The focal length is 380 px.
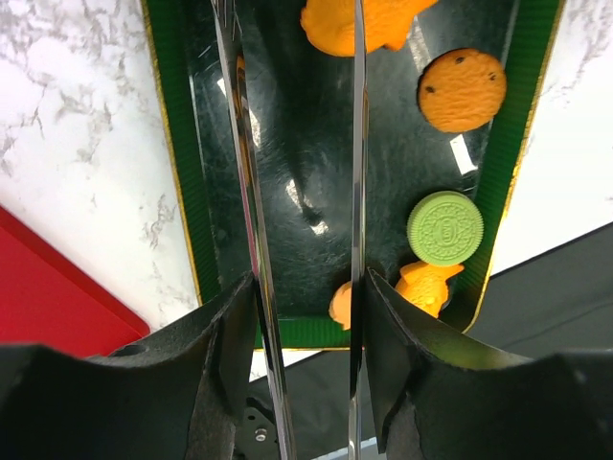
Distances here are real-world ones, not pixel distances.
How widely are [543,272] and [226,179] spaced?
8.73 inches

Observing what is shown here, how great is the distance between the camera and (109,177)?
0.220 m

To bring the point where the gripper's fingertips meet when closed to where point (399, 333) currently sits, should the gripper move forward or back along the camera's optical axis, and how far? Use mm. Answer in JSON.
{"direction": "back", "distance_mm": 64}

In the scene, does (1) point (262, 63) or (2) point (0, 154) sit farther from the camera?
(2) point (0, 154)

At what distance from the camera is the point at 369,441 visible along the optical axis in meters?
0.345

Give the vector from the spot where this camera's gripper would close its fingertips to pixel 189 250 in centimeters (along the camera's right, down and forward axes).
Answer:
(-6.9, -0.7, 6.8)

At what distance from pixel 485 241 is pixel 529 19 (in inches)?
4.65

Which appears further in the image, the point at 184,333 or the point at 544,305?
the point at 544,305

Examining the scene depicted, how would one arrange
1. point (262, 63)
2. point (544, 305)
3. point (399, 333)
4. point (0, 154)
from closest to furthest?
point (399, 333)
point (262, 63)
point (0, 154)
point (544, 305)

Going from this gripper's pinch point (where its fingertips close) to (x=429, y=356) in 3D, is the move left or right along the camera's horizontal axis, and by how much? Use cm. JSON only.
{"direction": "right", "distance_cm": 2.3}

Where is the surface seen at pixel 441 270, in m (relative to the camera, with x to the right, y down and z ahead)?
(0.082, 0.025, 0.239)

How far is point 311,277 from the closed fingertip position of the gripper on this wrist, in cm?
10.6

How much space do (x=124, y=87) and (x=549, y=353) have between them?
34.8cm

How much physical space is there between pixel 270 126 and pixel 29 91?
0.420 feet

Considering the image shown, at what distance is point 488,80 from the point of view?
186 millimetres

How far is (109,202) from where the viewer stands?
228mm

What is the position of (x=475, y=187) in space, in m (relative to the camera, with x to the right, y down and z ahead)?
(0.098, -0.026, 0.224)

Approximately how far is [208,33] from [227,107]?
0.119 ft

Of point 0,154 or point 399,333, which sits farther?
point 0,154

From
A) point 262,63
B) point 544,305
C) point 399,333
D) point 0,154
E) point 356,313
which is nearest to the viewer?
point 399,333

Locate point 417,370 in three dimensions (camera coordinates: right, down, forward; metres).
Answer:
(0.019, 0.026, 0.069)

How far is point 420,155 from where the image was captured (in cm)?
21.4

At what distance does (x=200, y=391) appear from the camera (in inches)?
2.84

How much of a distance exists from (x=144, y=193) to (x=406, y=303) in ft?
0.588

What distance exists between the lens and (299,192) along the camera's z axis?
8.82 inches

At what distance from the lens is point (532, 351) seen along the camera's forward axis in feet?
0.957

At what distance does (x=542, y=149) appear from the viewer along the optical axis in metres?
0.217
